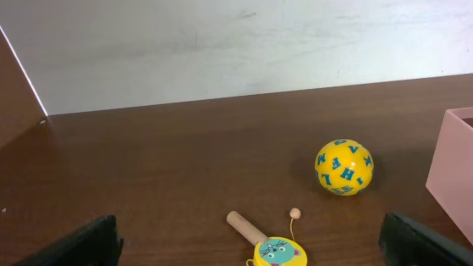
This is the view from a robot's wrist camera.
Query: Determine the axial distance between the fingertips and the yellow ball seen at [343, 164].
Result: 194mm
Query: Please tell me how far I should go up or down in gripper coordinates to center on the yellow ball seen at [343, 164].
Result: 101mm down
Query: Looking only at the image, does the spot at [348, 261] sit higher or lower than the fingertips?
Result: lower
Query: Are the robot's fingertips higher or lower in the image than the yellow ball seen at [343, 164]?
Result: lower
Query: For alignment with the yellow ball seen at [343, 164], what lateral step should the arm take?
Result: 102mm to the right
